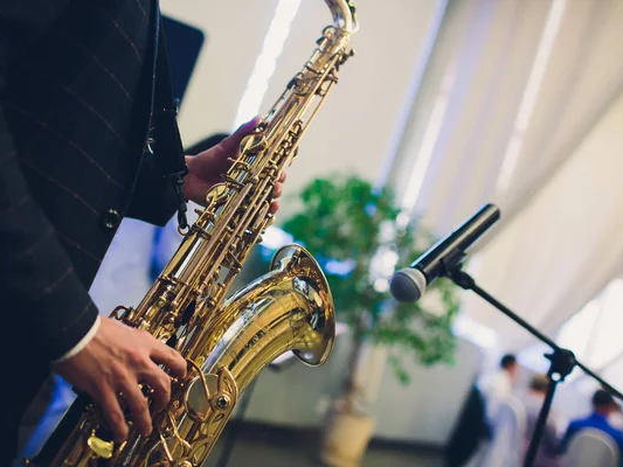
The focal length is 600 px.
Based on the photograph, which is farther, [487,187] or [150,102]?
[487,187]

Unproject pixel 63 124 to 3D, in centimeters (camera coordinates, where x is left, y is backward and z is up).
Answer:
(43, -103, 19)

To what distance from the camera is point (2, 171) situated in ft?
2.85

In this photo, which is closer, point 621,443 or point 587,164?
point 621,443

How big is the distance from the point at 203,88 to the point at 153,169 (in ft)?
9.22

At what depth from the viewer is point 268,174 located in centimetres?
170

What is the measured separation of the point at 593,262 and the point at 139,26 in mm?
5431

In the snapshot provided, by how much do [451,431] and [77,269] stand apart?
5391 mm

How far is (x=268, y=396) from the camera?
470cm

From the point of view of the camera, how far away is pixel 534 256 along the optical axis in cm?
579

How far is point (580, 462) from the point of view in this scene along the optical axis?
3.73 m

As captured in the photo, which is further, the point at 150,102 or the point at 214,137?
the point at 214,137

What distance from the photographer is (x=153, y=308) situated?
1388 millimetres

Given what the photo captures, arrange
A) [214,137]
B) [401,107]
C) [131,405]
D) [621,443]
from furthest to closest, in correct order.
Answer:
[401,107] → [621,443] → [214,137] → [131,405]

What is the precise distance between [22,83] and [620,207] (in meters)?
5.72

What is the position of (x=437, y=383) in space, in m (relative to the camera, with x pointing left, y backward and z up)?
(-1.19, -5.68, -1.41)

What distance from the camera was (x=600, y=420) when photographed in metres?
4.03

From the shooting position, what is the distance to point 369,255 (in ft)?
14.2

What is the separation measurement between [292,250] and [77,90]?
0.86 metres

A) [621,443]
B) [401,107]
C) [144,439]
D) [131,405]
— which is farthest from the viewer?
[401,107]

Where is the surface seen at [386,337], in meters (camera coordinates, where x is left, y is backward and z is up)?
(-0.54, -4.37, -0.76)

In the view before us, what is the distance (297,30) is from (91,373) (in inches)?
156

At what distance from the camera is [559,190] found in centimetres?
576
